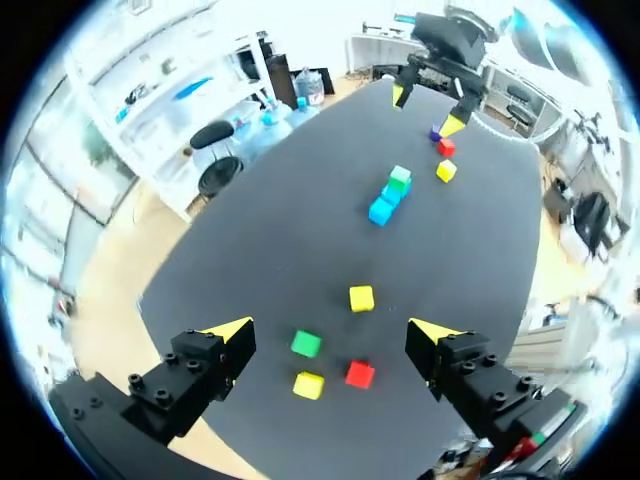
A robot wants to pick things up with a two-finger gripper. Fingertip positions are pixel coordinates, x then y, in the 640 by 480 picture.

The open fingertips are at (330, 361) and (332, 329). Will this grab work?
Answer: No

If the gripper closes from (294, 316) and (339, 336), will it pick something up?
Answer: No

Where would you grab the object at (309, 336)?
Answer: [[292, 337], [326, 349]]

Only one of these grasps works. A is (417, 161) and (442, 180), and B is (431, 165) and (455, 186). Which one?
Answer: B

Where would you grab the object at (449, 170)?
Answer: [[436, 165], [455, 182]]

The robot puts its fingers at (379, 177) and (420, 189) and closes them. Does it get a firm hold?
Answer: Yes

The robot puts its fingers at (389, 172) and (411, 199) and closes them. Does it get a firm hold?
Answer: Yes

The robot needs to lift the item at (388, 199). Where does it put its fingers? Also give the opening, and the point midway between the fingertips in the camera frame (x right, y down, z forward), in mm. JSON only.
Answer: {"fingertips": [[380, 185], [406, 199]], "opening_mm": 54, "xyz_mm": [111, -91, 351]}

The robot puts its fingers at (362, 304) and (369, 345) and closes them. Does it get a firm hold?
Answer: No

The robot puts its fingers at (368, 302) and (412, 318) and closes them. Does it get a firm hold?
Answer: No

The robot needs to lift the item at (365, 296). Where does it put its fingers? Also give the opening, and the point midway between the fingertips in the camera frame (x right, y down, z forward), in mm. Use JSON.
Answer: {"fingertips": [[343, 302], [378, 298]], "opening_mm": 52, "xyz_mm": [46, 84, 301]}

